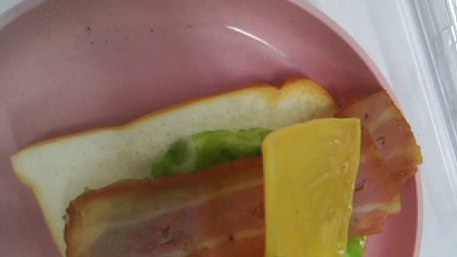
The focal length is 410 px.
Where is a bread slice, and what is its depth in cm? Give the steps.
Location: (61, 166)
Endpoints: (40, 204), (268, 85)
Size in the image = sqrt((268 - 40)**2 + (204 - 85)**2) = 257 px
Physical size ~ 9.8 cm
Depth = focal length * physical size / size in the image = 410 * 9.8 / 257 = 15.6 cm
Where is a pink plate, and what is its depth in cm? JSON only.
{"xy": [85, 64], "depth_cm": 15.8}
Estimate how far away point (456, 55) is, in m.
0.233
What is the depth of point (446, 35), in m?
0.228
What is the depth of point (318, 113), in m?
0.178
